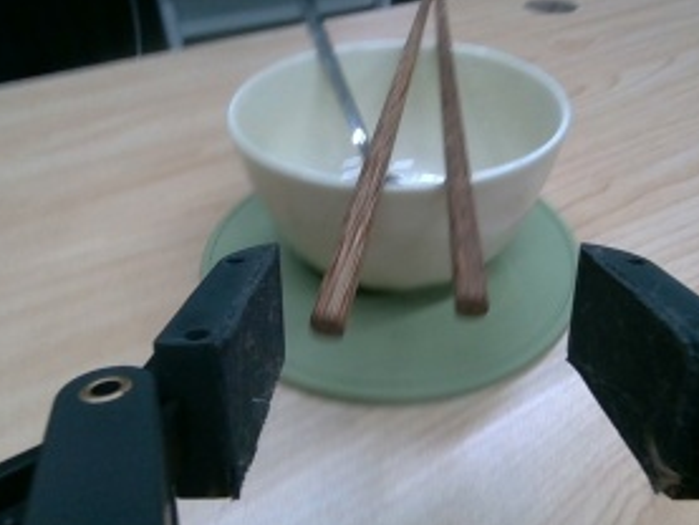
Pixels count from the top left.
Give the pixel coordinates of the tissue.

I'd need a view that shows the tissue, and this one doesn't.

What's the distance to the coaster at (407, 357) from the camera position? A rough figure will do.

Depth: 8 inches.

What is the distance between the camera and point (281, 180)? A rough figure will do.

Its depth is about 7 inches.

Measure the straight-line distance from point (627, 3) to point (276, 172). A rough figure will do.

Around 20 inches.

